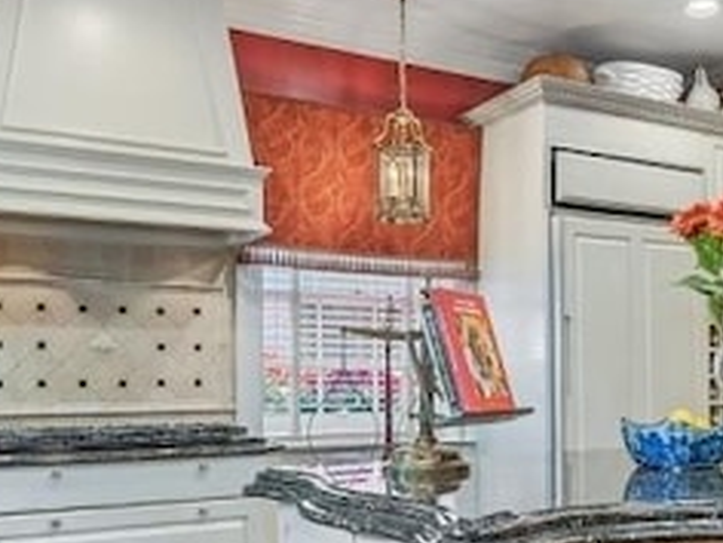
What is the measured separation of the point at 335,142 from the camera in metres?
4.26

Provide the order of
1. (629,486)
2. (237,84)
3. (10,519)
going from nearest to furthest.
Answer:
(629,486)
(10,519)
(237,84)

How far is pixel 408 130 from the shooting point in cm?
387

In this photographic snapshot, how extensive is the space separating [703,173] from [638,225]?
53 centimetres

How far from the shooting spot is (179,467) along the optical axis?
3.32 m

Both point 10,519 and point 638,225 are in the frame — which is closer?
point 10,519

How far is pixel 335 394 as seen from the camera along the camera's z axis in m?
4.17

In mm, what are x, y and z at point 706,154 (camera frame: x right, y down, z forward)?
(1707, -571, 4508)

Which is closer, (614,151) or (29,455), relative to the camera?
(29,455)

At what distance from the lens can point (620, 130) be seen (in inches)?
169

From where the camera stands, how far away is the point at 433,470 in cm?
193

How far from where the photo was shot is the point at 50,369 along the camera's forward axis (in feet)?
12.2

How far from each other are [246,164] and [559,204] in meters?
1.37

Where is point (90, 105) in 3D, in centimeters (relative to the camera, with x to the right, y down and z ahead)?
(-91, -55, 349)

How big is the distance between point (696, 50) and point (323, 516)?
3.59m

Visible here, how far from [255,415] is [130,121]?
1.27 metres

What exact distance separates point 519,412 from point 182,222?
6.18ft

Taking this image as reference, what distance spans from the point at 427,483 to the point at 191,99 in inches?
87.1

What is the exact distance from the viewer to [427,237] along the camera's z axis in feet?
14.4

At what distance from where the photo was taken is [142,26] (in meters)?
3.62

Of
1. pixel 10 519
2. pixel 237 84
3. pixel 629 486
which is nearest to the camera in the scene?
pixel 629 486

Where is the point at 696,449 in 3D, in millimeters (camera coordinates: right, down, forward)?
(765, 403, 2012)

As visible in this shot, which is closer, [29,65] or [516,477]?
[516,477]
